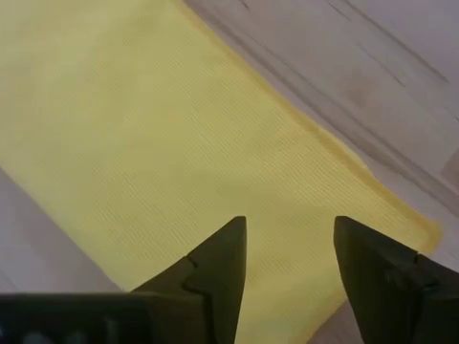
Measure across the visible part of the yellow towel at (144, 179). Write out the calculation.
Physical size ≈ 15.4 cm
Edge pixels: (83, 250), (245, 65)
Size in pixels = √((245 − 83)² + (250 − 65)²) = 246 px
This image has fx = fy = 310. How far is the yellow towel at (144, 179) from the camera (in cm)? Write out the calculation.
Distance = focal length × physical size / size in pixels = 310 × 15.4 / 246 = 19.4 cm
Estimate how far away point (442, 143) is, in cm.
19.1
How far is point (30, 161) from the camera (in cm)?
19.8
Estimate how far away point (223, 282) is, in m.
0.066
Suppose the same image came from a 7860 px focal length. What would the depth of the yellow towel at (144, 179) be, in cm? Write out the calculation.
Distance = focal length × physical size / size in pixels = 7860 × 15.4 / 246 = 492.0 cm
